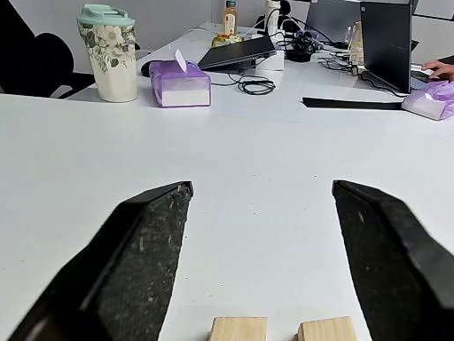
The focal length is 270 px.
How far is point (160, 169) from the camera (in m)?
0.342
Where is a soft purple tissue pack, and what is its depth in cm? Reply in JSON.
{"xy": [178, 88], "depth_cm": 50.3}
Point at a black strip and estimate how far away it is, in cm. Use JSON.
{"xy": [312, 103], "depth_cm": 63.1}
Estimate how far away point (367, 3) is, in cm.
90.7
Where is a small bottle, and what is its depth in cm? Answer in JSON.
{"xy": [231, 17], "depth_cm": 114.1}
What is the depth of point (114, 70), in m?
0.469
